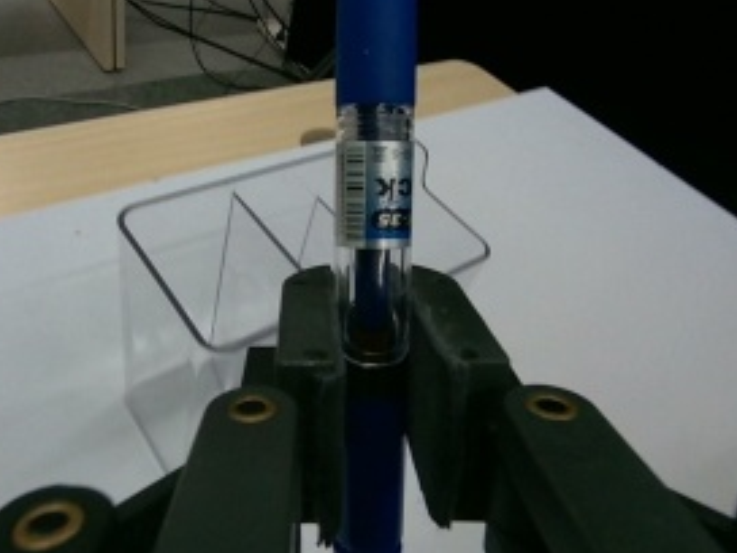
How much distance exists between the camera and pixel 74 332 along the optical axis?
25.3 centimetres

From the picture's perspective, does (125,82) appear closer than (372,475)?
No

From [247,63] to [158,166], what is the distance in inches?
63.25

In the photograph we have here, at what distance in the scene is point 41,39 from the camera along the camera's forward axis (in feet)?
5.361

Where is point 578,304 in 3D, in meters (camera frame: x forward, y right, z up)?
(0.366, 0.125, -0.017)

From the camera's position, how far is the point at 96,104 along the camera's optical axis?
1495mm

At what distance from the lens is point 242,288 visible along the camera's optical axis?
0.240 meters

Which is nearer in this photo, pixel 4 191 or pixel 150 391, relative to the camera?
pixel 150 391

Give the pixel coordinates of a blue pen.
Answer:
(372, 153)

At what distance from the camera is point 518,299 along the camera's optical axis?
1.160 ft

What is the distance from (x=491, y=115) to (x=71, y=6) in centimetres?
164.1

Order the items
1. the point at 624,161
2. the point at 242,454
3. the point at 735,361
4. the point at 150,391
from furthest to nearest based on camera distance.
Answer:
1. the point at 624,161
2. the point at 735,361
3. the point at 150,391
4. the point at 242,454

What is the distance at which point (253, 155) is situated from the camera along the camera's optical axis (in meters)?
0.414

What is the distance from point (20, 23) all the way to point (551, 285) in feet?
6.211

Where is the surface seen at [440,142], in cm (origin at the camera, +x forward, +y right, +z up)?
(45.4, 5.4, 10.2)

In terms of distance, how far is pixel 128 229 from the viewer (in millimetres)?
177

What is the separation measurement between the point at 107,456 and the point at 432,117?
359 mm

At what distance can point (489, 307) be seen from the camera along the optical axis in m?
0.342
